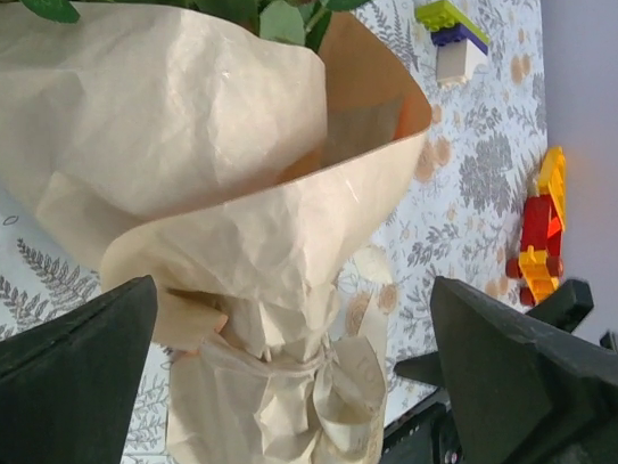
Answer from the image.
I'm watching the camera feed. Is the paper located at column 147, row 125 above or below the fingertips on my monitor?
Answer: above
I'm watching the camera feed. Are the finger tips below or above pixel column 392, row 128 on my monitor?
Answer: below
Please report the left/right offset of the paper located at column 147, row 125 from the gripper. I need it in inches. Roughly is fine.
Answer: 2 in left
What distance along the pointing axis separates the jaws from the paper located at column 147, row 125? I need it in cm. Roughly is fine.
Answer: approximately 5 cm
